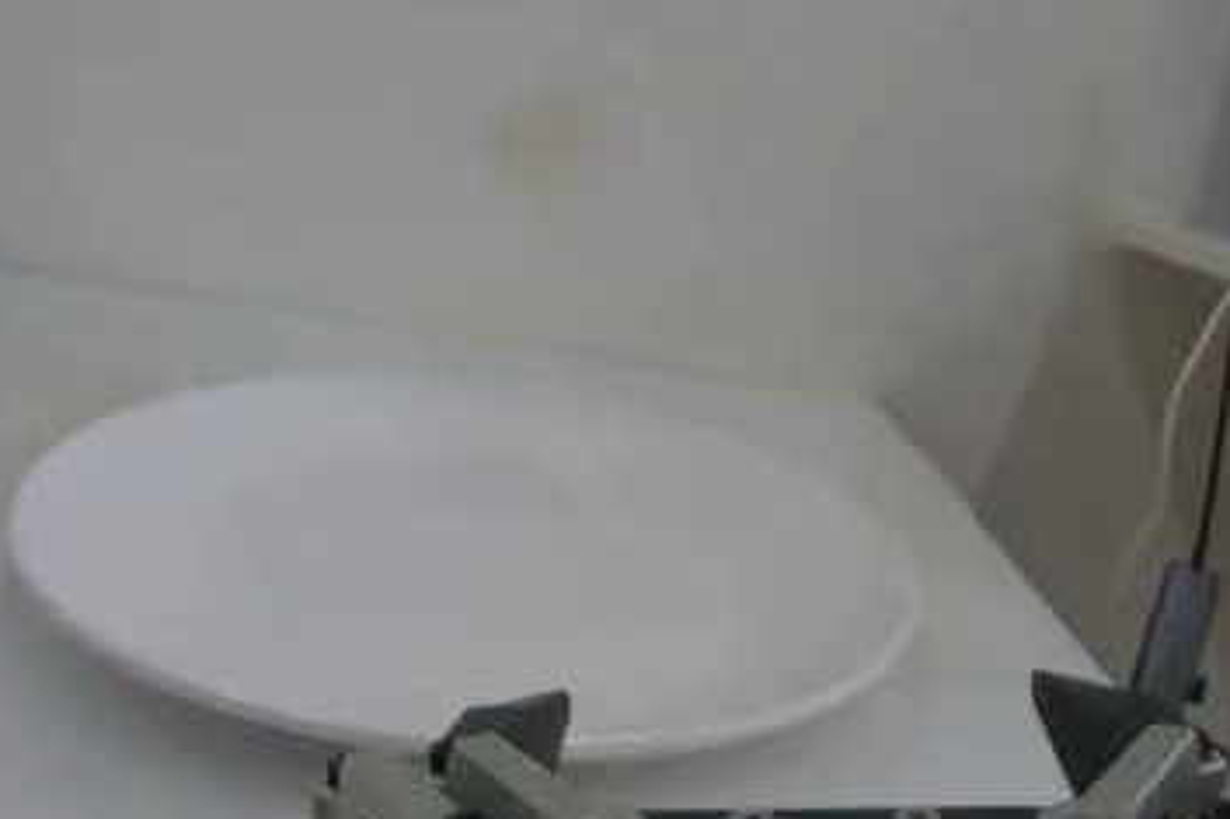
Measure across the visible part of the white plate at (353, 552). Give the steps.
Physical size ≈ 29.3 cm
Edge pixels: (11, 537), (918, 593)
Apparent size = √((918 − 11)² + (593 − 537)²) = 909 px
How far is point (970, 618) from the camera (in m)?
0.48
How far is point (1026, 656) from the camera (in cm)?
45.6
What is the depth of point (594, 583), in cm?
43.6
